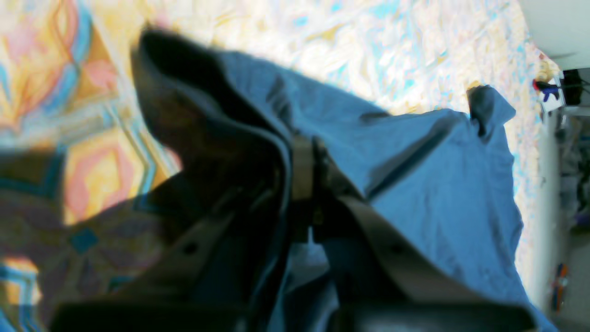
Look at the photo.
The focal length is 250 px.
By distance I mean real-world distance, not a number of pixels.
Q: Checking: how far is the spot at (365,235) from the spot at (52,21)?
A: 13.6 centimetres
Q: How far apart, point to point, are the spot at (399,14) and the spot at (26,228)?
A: 30.7 centimetres
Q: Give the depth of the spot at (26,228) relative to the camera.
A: 9.2 centimetres
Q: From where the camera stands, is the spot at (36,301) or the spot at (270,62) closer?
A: The spot at (36,301)
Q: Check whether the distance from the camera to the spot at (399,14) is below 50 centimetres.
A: Yes
